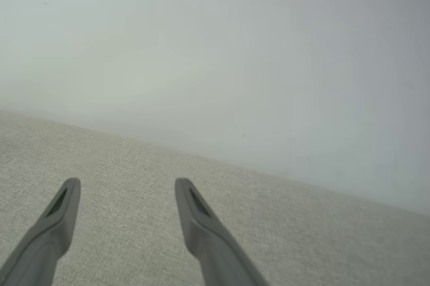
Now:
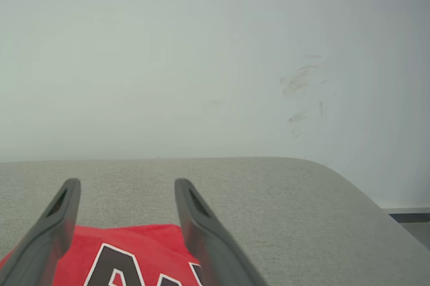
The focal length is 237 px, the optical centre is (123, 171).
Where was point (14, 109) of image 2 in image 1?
[95, 51]
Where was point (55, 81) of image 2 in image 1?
[165, 15]
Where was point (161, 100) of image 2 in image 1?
[335, 83]
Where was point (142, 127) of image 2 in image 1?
[281, 119]
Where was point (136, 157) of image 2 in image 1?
[249, 161]
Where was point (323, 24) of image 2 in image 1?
out of view
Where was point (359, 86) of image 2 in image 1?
out of view
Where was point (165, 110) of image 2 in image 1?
[336, 100]
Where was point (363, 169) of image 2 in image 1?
out of view
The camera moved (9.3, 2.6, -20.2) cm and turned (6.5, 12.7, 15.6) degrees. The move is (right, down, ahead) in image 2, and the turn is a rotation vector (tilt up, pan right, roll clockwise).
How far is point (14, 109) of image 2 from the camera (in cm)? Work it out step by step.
Same point in image 1: (95, 51)
Lens distortion: small
Without the rotation = (95, 51) rotated by (-6.5, -12.7, -15.6) degrees = (14, 95)
Disparity in y = 95 - 109 = -14 px
Pixels from centre = 95 - 171 = -76 px
Depth = (focal length * move down - pixels from centre * move ahead) / disparity = (237 * 2.6 - (-76) * (-20.2)) / (-14) = (616.2 - 1535.2) / (-14) = -919 / (-14) = 65.6 cm
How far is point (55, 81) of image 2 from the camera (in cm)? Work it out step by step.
Same point in image 1: (165, 15)
Lens distortion: small
Without the rotation = (165, 15) rotated by (-6.5, -12.7, -15.6) degrees = (74, 52)
Disparity in y = 52 - 81 = -29 px
Pixels from centre = 52 - 171 = -119 px
Depth = (focal length * move down - pixels from centre * move ahead) / disparity = (237 * 2.6 - (-119) * (-20.2)) / (-29) = (616.2 - 2403.8) / (-29) = -1787.6 / (-29) = 61.6 cm
